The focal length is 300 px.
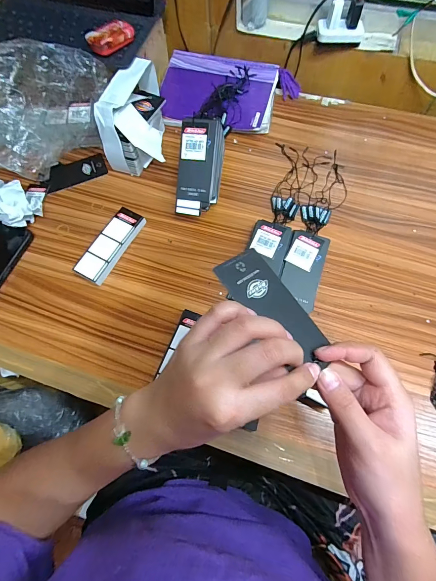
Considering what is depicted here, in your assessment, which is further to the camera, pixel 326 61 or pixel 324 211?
pixel 326 61

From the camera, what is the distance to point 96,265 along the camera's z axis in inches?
16.55

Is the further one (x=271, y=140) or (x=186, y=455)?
(x=271, y=140)

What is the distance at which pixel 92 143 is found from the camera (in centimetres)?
54.0

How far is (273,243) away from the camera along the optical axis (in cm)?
41.8

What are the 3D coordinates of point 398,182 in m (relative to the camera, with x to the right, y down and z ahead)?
(0.287, -0.172, 0.478)

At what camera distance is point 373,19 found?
515 mm

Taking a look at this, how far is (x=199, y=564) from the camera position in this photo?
237 millimetres

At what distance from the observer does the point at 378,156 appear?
50.0cm

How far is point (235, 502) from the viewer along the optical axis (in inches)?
14.21

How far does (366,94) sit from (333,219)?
274 millimetres

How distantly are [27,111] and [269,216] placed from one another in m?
0.34

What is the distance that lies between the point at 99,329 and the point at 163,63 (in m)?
0.49

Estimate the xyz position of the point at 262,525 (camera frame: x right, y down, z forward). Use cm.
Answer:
(4.9, 25.9, 33.1)

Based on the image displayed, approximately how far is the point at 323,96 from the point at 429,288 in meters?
0.40

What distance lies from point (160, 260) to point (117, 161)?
17.8cm

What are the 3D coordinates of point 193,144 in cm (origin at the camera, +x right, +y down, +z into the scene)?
(-3.4, -20.4, 42.0)

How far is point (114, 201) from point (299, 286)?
31.6 cm

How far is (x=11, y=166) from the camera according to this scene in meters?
0.42

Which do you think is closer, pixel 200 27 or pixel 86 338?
pixel 86 338

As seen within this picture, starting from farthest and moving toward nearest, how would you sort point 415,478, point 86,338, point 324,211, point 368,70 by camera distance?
point 368,70, point 324,211, point 86,338, point 415,478

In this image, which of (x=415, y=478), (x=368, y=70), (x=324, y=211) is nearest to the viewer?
(x=415, y=478)

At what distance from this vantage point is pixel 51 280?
43.3 cm
